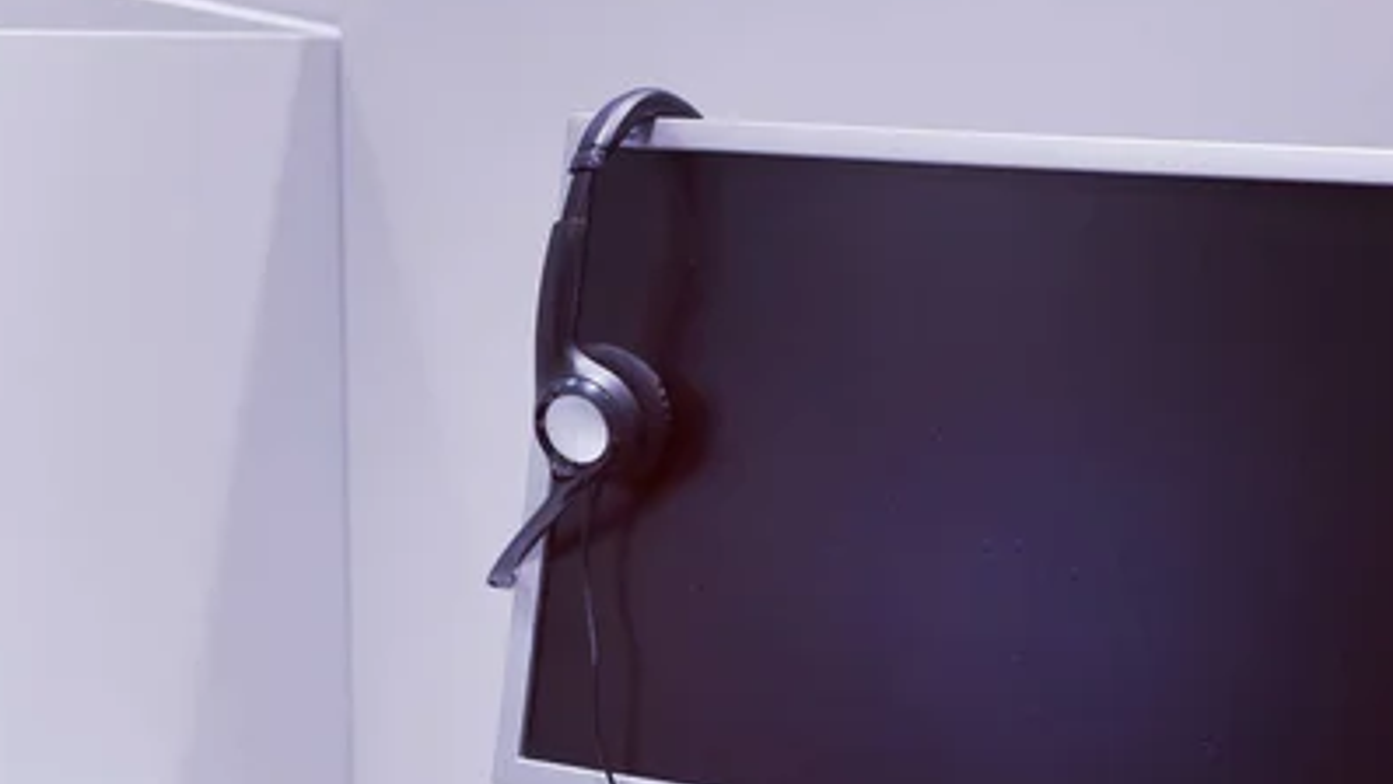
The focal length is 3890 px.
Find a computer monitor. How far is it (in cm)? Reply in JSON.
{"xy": [1076, 530], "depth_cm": 170.1}
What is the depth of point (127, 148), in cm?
183.9
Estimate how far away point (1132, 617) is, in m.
1.69
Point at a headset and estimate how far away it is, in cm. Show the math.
Location: (589, 376)
Endpoints: (509, 586), (621, 96)
Size in pixels = sqrt((621 - 509)**2 + (586 - 96)**2) = 503 px
True size ~ 22.7 cm
Distance = focal length * true size / size in pixels = 3890 * 22.7 / 503 = 175.6 cm
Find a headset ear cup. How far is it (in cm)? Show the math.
Location: (645, 407)
Endpoints: (624, 348), (649, 474)
Size in pixels = sqrt((649 - 624)**2 + (474 - 348)**2) = 128 px
True size ~ 5.8 cm
Distance = focal length * true size / size in pixels = 3890 * 5.8 / 128 = 176.3 cm
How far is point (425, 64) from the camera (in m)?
1.94
